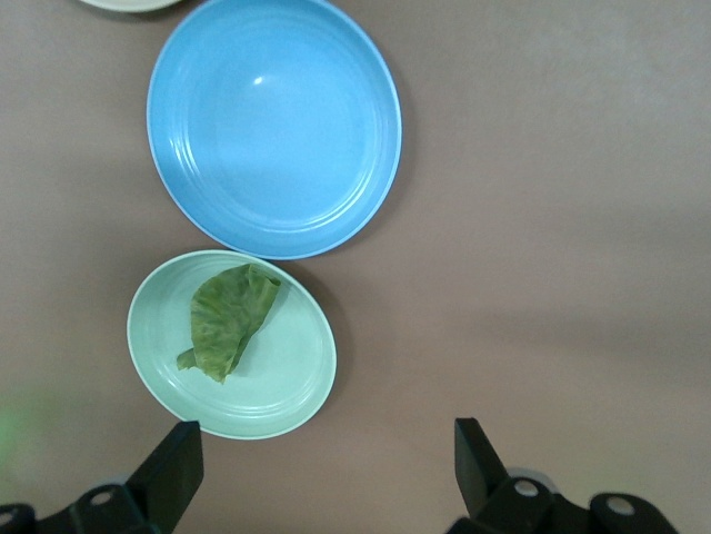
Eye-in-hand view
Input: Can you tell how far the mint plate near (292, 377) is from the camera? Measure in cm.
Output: 41.3
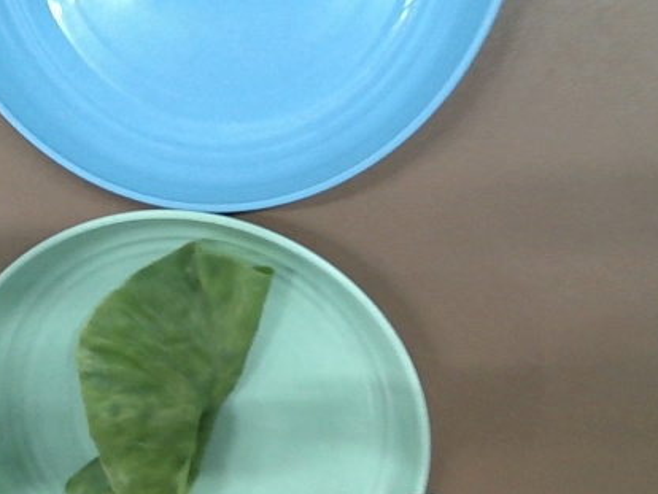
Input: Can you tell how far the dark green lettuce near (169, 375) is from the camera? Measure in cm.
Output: 23.6
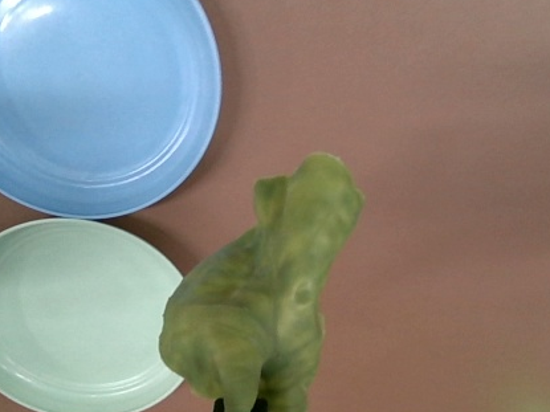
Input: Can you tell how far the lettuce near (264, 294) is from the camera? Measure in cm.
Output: 15.3
